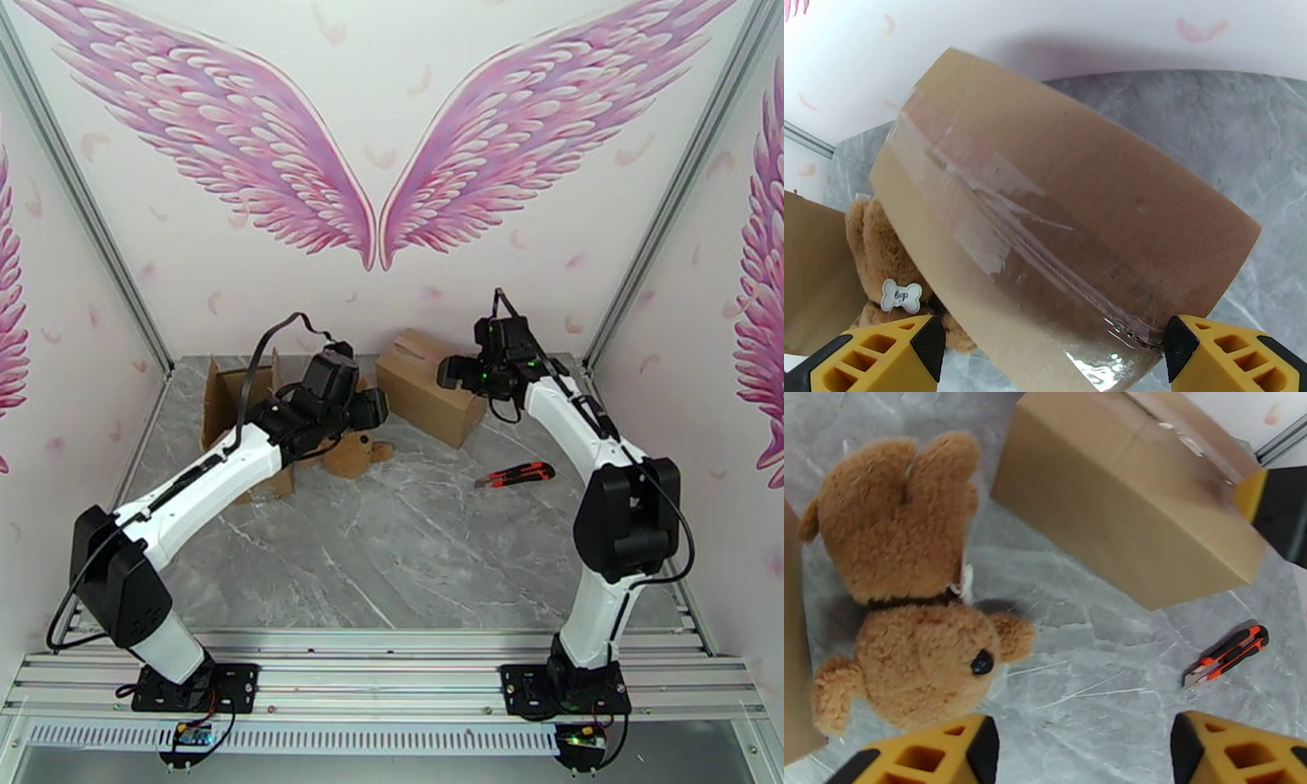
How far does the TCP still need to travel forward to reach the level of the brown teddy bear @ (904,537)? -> Roughly 14.1 cm.
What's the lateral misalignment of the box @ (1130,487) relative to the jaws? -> 2.8 cm right.
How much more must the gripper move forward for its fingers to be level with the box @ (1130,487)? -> Roughly 18.1 cm.
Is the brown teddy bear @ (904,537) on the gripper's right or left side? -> Left.
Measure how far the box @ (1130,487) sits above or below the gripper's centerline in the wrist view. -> 1.4 cm up.
